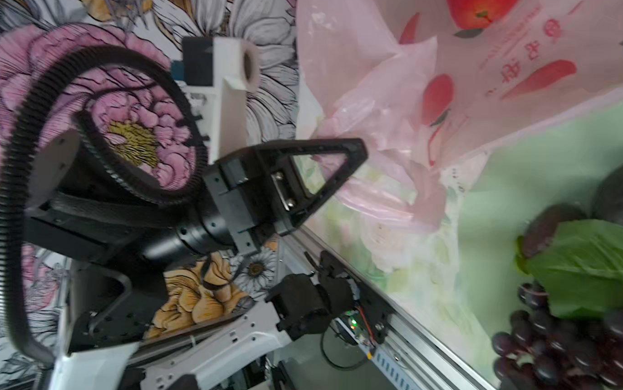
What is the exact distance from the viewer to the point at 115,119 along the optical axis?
1.877 feet

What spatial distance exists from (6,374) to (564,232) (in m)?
0.885

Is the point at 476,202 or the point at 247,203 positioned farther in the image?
the point at 476,202

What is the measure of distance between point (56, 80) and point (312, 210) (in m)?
0.153

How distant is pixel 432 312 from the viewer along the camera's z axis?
0.392 metres

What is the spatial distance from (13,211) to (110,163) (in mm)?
51

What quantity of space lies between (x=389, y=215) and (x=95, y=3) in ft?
1.807

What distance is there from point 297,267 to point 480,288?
1.633ft

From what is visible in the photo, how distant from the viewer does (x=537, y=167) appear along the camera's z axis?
242 millimetres

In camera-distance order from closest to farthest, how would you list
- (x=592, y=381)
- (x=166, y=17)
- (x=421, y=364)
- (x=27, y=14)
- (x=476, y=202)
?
(x=592, y=381)
(x=476, y=202)
(x=421, y=364)
(x=27, y=14)
(x=166, y=17)

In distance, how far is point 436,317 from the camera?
387mm

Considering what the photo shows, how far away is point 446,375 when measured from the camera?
379 millimetres

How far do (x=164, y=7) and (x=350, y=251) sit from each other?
49.3 centimetres

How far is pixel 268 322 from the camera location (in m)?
0.442

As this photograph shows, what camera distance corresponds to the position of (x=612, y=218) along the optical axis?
0.609 feet

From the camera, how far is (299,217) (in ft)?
0.774

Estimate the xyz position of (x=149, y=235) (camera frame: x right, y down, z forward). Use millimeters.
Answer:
(-122, 30, 251)

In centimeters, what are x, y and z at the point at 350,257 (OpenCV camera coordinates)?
(7.2, 10.9, 54.2)

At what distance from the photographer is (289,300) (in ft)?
1.484

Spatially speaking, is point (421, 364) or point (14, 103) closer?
point (421, 364)

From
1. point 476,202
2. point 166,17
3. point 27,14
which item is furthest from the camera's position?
point 166,17

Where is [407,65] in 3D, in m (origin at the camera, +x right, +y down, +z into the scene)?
(0.061, -0.075, 0.190)

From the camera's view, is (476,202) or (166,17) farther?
(166,17)
